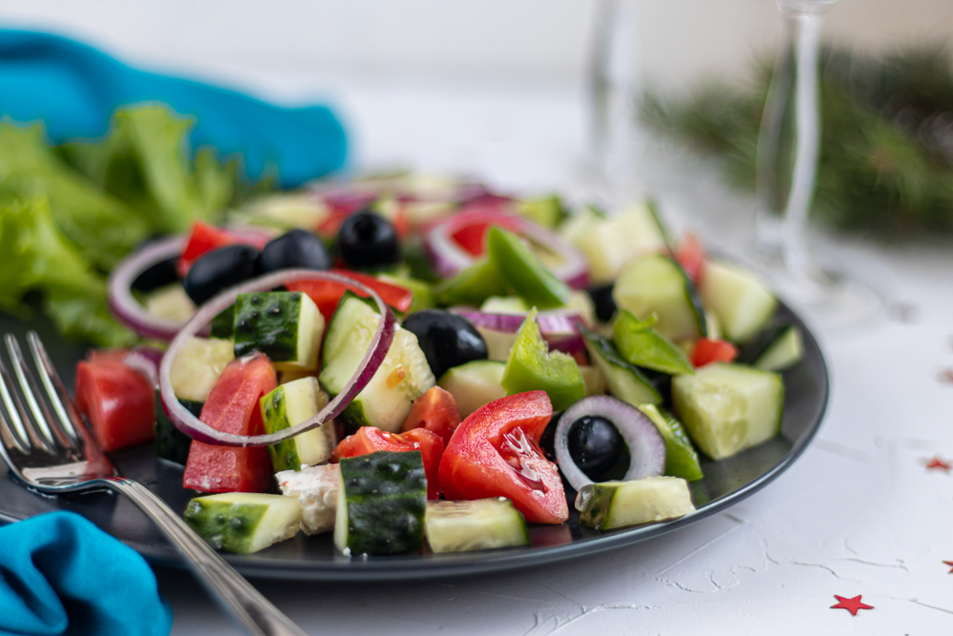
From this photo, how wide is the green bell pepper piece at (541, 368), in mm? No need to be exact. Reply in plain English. The width across the green bell pepper piece at (541, 368) works out to 22 mm.
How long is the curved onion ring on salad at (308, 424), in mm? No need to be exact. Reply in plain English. The maximum extent of the curved onion ring on salad at (308, 424) is roughly 63 mm.
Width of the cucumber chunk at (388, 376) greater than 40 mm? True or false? False.
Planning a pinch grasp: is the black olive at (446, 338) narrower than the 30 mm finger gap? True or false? True.
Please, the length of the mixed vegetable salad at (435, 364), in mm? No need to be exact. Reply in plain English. End to end, the mixed vegetable salad at (435, 364) spans about 192 mm.
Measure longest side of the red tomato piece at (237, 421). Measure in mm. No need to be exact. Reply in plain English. Lengthwise, the red tomato piece at (237, 421) comes in at around 36 mm.
